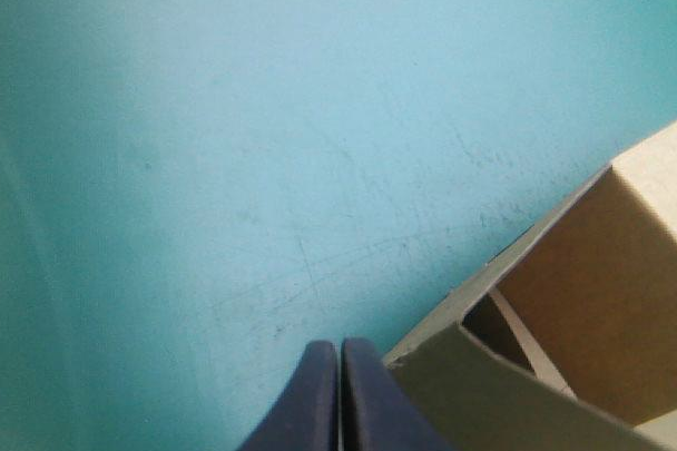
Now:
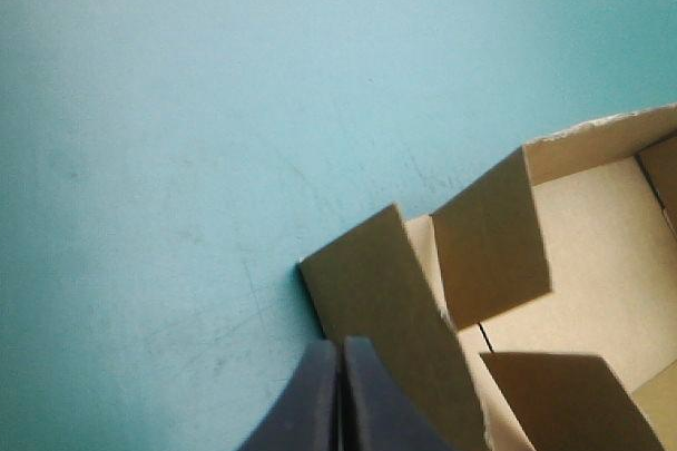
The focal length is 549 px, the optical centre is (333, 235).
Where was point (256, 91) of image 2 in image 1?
[306, 82]
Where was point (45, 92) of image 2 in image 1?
[120, 94]
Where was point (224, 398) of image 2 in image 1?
[283, 361]
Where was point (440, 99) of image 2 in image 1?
[486, 78]
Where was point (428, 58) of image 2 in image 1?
[473, 38]
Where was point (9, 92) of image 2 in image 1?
[91, 96]
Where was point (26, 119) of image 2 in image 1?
[105, 119]
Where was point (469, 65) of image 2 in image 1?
[516, 41]
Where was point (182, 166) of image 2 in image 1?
[240, 154]
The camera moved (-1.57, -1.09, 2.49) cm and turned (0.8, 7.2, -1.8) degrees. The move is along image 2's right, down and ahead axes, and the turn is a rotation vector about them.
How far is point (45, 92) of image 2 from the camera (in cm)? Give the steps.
In image 1: (120, 94)
Lens distortion: small
Corrected for the turn = (120, 94) rotated by (-0.8, -7.2, 1.8) degrees = (42, 86)
Parallax in y = 86 − 92 = -6 px, too small to triangulate
Depth by eye ≈ 35.1 cm
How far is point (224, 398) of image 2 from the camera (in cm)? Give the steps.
In image 1: (283, 361)
Lens distortion: small
Corrected for the turn = (283, 361) rotated by (-0.8, -7.2, 1.8) degrees = (208, 369)
Parallax in y = 369 − 398 = -29 px
Pixels from centre = 369 − 235 = 134 px
Depth = (focal length × move down − pixels from centre × move ahead) ÷ parallax = (549 × (-1.09) − 134 × 2.49) ÷ (-29) = (-598.41 − 333.66) ÷ (-29) = -932.07 ÷ (-29) = 32.1 cm
